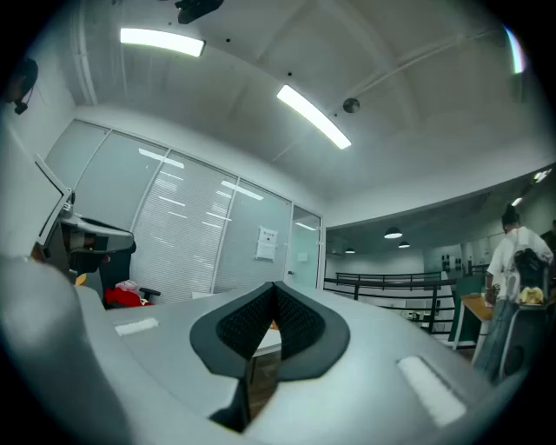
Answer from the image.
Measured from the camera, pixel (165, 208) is 51 in away.
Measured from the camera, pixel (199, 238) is 58 in away.
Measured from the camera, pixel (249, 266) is 69 in away.
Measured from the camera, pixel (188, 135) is 63 in away.
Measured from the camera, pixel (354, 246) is 230 in away.
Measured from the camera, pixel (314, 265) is 101 in away.
